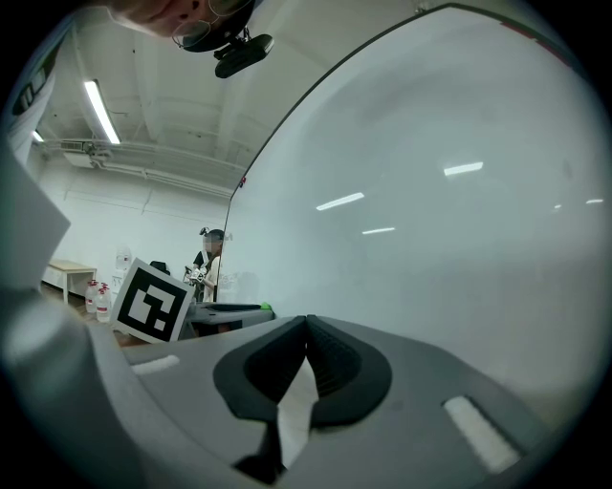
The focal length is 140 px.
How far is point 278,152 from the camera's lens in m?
0.316

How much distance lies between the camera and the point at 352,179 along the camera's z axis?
0.135m

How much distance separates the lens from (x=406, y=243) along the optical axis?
89 millimetres

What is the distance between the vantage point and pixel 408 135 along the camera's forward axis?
0.294 ft

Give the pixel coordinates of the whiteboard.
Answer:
[459, 173]

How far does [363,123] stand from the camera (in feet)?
0.419

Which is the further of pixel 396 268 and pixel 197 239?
pixel 197 239

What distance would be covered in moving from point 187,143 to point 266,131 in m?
1.754

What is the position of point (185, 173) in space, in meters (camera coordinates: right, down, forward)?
(-2.401, -1.415, 2.220)

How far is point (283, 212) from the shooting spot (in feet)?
0.784

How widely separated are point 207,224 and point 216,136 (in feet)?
5.916

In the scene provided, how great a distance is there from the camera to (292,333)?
85 mm

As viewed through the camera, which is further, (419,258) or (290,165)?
(290,165)

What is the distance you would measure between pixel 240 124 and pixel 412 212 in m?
3.081

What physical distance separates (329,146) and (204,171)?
3388mm

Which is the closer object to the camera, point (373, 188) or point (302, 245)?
point (373, 188)

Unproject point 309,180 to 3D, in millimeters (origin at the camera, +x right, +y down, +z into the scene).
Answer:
(5, -90, 194)

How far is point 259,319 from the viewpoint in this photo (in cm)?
17.5
